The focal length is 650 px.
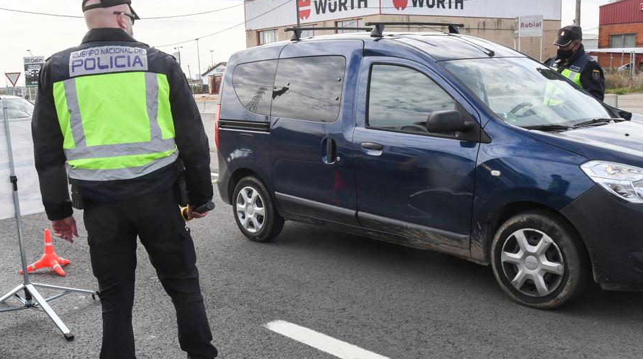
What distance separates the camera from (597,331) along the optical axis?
3.88 m

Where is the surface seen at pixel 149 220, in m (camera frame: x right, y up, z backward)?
(-0.76, -0.18, -2.81)

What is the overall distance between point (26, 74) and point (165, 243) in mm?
41385

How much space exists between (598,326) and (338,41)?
2.90 metres

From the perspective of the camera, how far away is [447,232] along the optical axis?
4554mm

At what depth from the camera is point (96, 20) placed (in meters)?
2.81

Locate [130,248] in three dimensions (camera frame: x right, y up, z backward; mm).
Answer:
(-868, -312, -2905)

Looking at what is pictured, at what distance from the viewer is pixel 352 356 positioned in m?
3.60

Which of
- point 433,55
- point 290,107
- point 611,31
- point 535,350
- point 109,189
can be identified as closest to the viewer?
point 109,189

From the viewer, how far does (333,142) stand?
5.19 metres

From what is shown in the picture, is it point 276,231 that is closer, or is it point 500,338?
point 500,338

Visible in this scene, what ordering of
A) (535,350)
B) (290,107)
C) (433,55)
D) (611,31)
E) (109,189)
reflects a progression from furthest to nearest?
(611,31), (290,107), (433,55), (535,350), (109,189)

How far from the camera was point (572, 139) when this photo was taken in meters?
4.08

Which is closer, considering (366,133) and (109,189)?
(109,189)

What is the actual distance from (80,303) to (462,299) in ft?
8.79

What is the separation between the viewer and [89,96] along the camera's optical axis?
8.84 feet

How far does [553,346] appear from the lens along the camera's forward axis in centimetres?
368

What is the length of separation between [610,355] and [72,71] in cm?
308

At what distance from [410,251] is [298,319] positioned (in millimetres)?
1753

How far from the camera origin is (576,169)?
3.91 m

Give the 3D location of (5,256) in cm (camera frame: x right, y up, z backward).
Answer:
(-299, -73, -599)

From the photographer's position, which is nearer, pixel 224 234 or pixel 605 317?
pixel 605 317

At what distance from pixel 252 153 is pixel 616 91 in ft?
98.6
